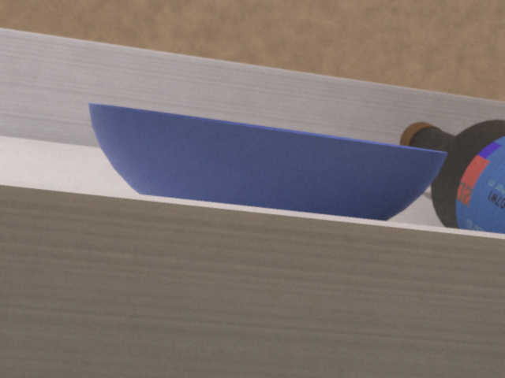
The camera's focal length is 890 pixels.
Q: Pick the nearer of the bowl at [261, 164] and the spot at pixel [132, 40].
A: The bowl at [261, 164] is closer.
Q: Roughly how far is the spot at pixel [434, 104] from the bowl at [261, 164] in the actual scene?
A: Roughly 16.1 inches.
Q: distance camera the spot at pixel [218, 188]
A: Looks like 11.2 inches.
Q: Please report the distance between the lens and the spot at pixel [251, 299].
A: The depth is 9.5 inches.
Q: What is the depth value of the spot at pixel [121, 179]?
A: The spot at pixel [121, 179] sits about 21.4 inches away.
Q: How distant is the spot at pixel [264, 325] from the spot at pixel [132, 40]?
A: Best guess: 138.3 inches.
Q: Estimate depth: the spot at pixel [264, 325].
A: Estimated at 9.6 inches.
